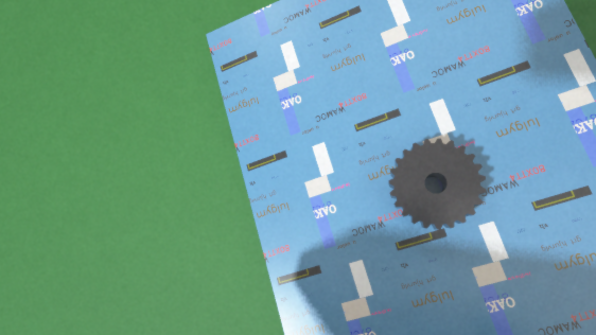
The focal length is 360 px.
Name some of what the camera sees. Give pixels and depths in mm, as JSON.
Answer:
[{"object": "book", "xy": [472, 86], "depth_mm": 149}, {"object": "gear", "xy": [451, 176], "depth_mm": 133}]

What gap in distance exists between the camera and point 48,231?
211mm

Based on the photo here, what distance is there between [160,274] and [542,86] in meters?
0.20

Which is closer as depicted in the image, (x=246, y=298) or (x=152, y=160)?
(x=246, y=298)

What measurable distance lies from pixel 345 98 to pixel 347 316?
0.314 ft

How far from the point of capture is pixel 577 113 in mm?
137

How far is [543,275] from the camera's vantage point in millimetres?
132

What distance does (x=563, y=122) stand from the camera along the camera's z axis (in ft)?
0.45

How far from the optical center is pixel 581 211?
0.432ft

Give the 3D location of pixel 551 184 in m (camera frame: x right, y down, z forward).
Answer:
(0.098, 0.007, 0.136)

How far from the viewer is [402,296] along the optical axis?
0.473ft

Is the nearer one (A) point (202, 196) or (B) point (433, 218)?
(B) point (433, 218)

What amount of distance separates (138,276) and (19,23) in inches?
7.58

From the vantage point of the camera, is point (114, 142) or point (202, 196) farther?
point (114, 142)

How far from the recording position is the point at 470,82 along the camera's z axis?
150 millimetres

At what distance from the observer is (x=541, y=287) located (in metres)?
0.13

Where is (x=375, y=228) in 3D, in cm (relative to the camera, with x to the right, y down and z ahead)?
(3.3, 2.6, 15.1)

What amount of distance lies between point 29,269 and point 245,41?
0.593 feet
